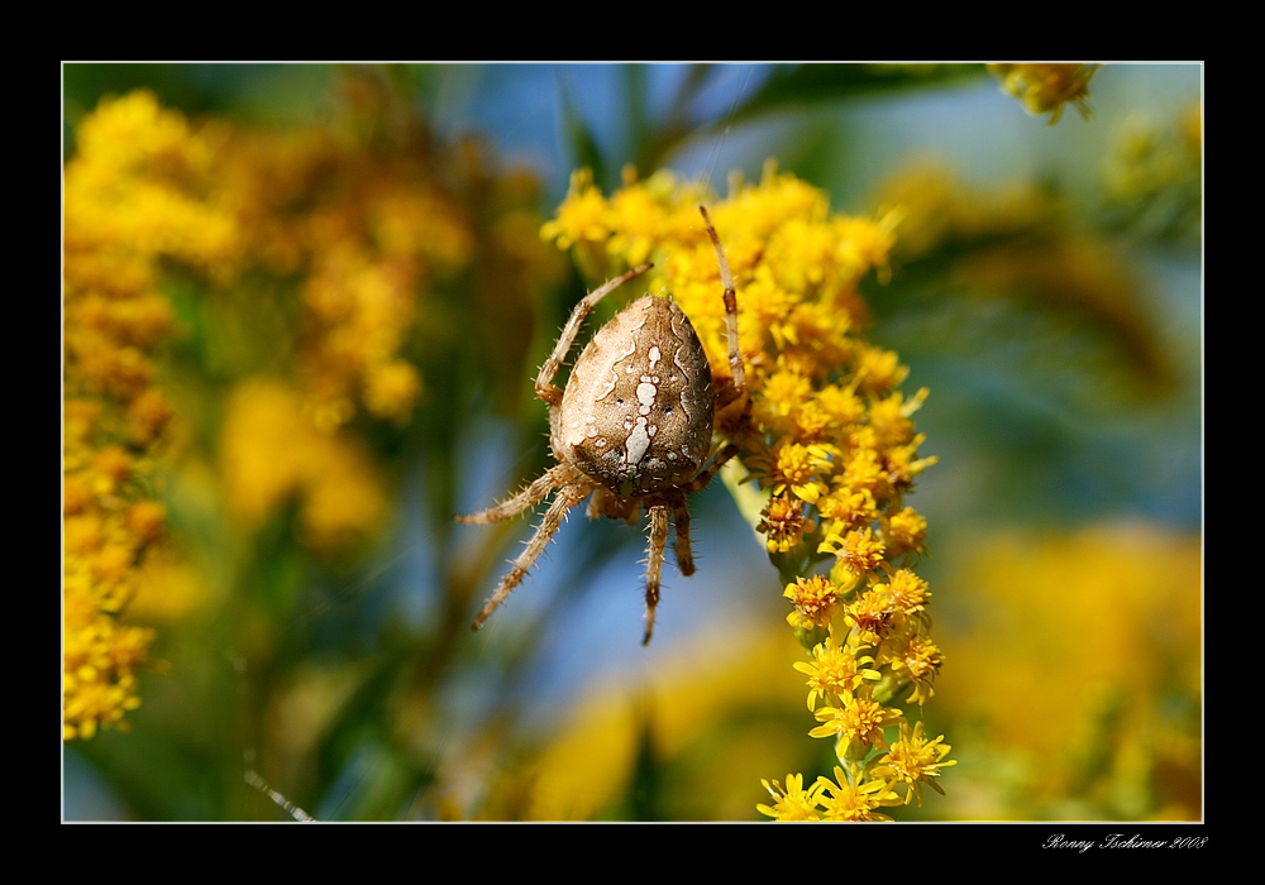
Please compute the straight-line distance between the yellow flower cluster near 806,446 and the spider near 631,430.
They're about 1.0 cm apart.

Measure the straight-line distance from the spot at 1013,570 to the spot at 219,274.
roughly 6.2 cm

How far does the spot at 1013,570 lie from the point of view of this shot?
That's 10.6 cm.

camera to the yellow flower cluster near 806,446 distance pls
7.5 cm from the camera.

